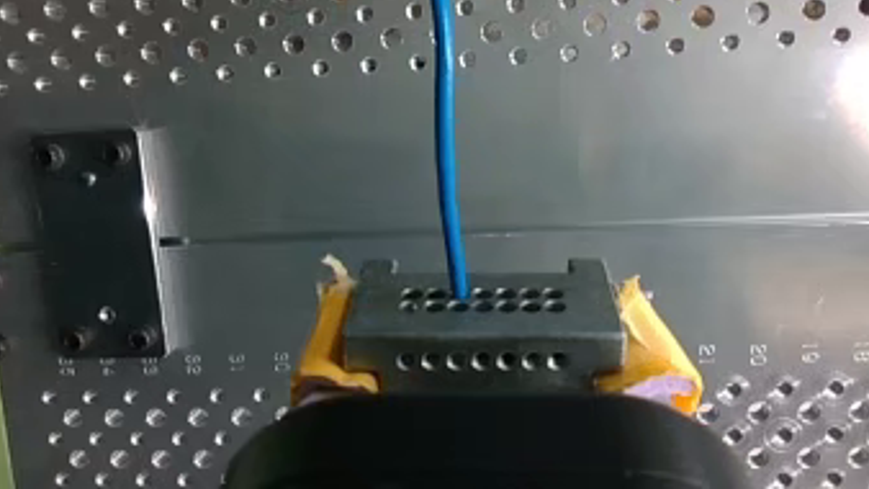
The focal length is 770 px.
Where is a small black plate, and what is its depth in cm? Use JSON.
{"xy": [101, 245], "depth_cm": 33.2}
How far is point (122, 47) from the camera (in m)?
0.320
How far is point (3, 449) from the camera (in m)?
0.360
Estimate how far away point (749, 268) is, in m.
0.309
